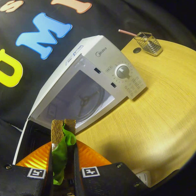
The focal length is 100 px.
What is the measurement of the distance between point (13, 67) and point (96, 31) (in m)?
0.67

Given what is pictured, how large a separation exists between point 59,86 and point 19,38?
61.8 cm

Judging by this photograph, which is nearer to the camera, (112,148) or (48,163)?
(48,163)

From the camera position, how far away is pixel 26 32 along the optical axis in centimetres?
43.0

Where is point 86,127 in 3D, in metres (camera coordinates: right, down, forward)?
(-0.048, 0.153, 0.451)

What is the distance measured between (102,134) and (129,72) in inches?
10.40

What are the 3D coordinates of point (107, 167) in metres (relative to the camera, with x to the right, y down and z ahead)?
(0.014, 0.064, 0.067)

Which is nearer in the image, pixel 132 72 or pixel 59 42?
pixel 132 72

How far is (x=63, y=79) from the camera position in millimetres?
243

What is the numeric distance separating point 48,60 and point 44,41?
157 millimetres

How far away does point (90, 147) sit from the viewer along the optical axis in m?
0.36

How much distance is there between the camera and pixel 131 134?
29.2 centimetres

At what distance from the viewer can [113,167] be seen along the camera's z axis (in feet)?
0.22

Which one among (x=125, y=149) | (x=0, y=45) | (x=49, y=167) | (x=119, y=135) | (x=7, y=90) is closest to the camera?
(x=49, y=167)

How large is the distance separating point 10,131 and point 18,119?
6.76 inches

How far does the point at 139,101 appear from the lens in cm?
34.8

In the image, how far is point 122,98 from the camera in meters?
0.35

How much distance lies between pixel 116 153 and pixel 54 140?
0.25 meters

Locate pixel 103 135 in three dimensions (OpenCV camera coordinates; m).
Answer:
(0.027, 0.158, 0.362)

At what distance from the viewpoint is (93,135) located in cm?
39.5

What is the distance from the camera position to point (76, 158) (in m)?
0.09

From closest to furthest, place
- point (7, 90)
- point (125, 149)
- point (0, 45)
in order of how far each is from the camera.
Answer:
point (125, 149) < point (0, 45) < point (7, 90)

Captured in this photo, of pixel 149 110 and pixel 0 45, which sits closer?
pixel 149 110
